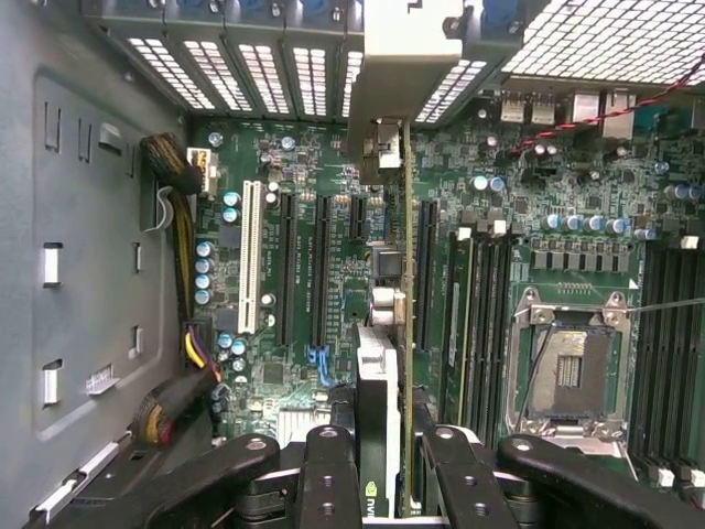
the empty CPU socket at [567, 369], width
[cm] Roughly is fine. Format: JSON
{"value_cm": 8}
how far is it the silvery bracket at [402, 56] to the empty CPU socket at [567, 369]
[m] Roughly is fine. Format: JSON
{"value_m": 0.24}
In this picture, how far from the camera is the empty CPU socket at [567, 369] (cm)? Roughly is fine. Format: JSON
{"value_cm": 27}
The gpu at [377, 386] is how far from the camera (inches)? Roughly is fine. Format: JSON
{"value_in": 5}
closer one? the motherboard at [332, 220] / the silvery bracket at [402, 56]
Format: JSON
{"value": "silvery bracket"}
